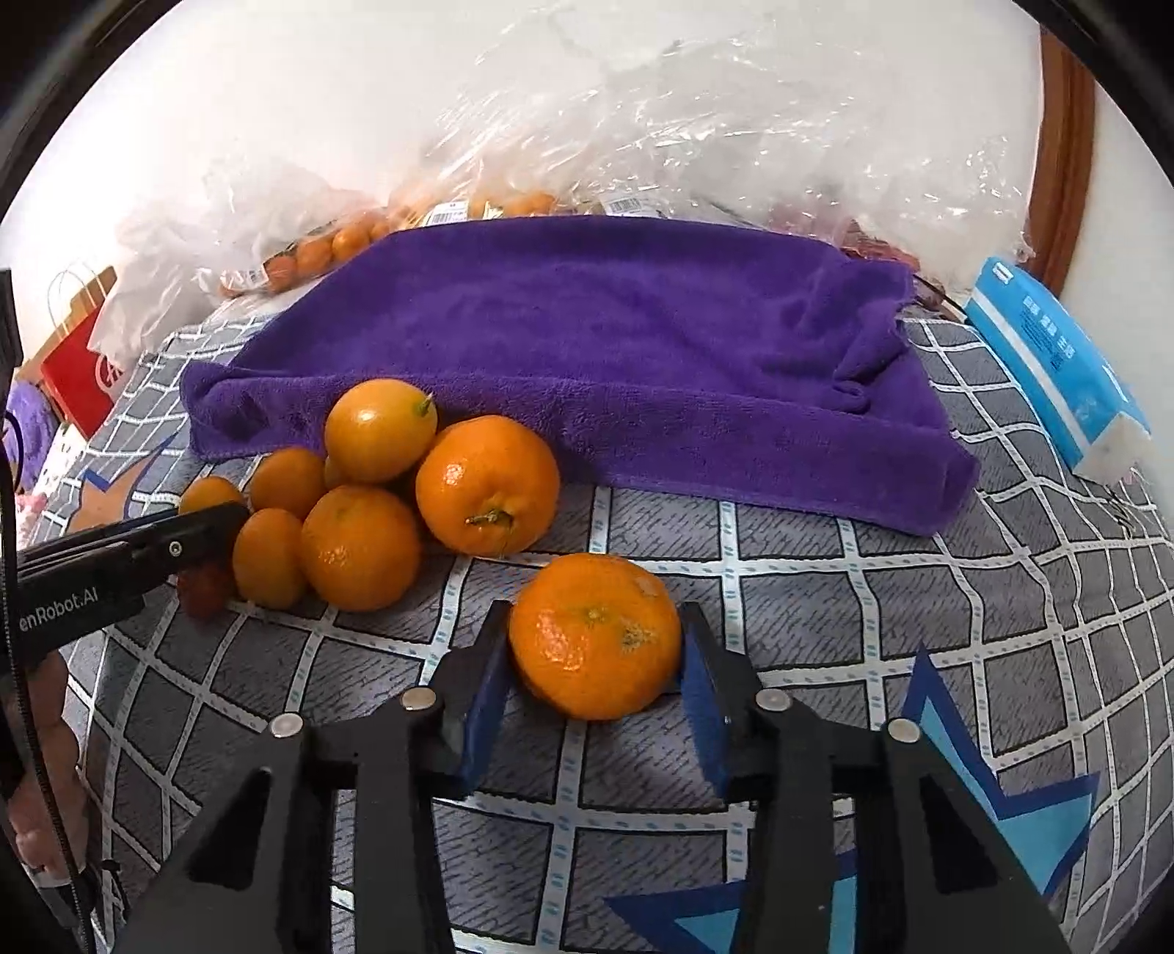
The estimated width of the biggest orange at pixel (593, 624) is 1.6 inches.
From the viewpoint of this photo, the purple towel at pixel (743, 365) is 7.5 inches away.
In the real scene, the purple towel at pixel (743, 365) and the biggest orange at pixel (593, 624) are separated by 5.7 inches, point to point.
